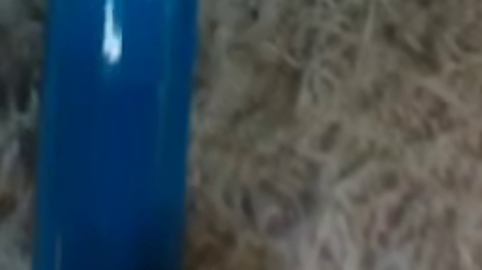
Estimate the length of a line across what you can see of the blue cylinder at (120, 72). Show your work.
True size ≈ 1.7 cm
Opposite edges: (46, 68), (192, 77)
Size in pixels = √((192 − 46)² + (77 − 68)²) = 146 px
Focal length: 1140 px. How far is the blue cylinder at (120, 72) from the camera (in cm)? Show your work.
Distance from the camera = focal length × true size ÷ size in pixels = 1140 × 1.7 ÷ 146 = 13.3 cm
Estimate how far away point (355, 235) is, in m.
0.148
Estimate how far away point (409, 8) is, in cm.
14.3
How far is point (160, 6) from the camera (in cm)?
12.9
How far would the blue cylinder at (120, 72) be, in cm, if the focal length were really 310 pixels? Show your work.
Distance from the camera = focal length × true size ÷ size in pixels = 310 × 1.7 ÷ 146 = 3.6 cm
